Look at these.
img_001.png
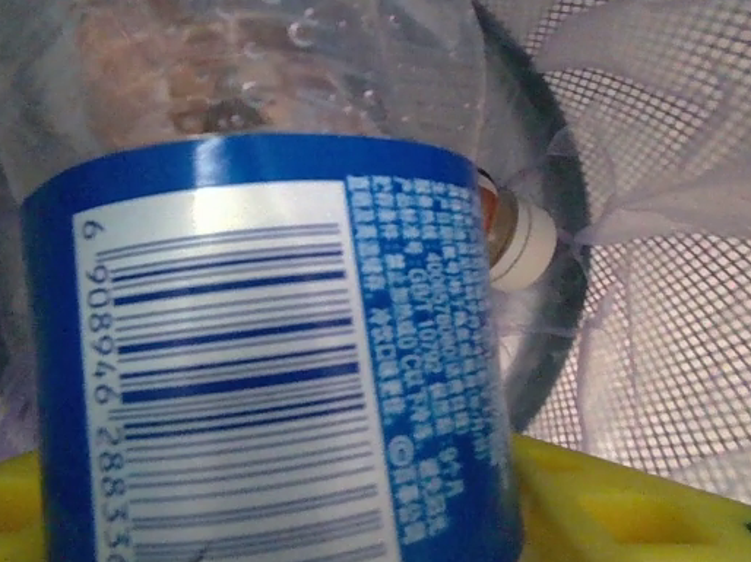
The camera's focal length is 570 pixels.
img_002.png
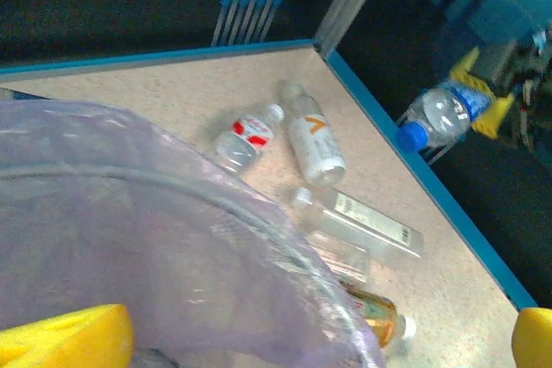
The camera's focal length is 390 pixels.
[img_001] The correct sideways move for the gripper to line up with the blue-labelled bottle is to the left.
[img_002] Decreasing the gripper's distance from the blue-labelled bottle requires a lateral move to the right.
